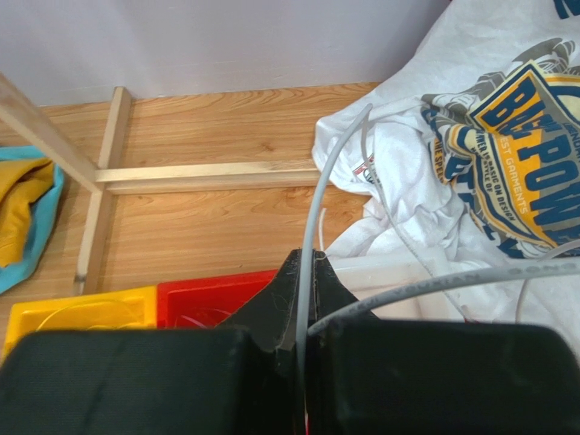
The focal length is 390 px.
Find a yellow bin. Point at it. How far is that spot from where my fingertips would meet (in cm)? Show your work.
Where the fingertips would meet: at (303, 261), depth ≈ 14.9 cm
Yellow bin: at (115, 310), depth ≈ 32.5 cm
Forward = object depth - fingertip depth = 32.5 - 14.9 = 17.6 cm
Right of the fingertips ≈ -15.9 cm
Down from the fingertips ≈ 6.2 cm
Distance = sqrt(forward^2 + right^2 + down^2) = sqrt(17.6^2 + (-15.9)^2 + 6.2^2) = 24.5 cm
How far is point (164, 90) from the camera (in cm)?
49.2
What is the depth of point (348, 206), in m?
0.431
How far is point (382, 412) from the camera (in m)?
0.030
